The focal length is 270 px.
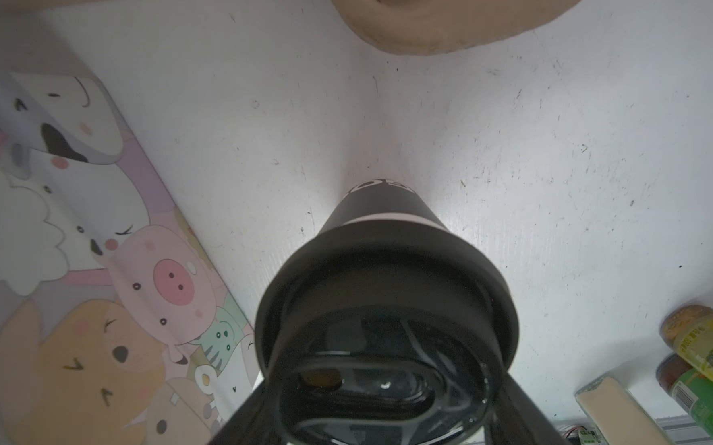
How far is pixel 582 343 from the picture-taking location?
0.736 ft

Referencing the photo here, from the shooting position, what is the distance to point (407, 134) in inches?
6.64

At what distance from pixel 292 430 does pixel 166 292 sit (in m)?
0.127

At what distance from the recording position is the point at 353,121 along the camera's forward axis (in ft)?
0.550

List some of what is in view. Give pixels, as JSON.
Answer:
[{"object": "lid", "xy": [384, 300]}]

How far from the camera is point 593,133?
163 millimetres

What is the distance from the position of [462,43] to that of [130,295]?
0.189 metres

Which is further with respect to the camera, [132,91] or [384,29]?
[132,91]

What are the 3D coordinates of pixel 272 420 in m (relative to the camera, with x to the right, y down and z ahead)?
(-0.022, 0.051, 0.074)

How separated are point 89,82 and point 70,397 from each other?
0.149m

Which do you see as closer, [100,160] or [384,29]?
[384,29]

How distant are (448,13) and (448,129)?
77 mm

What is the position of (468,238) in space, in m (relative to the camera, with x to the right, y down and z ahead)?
(0.083, 0.011, 0.193)

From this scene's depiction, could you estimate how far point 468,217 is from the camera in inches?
7.35

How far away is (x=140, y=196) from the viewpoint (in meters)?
0.169

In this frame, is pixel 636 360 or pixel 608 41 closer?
pixel 608 41

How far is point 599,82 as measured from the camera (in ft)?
0.502

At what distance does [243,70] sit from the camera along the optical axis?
16.1 cm
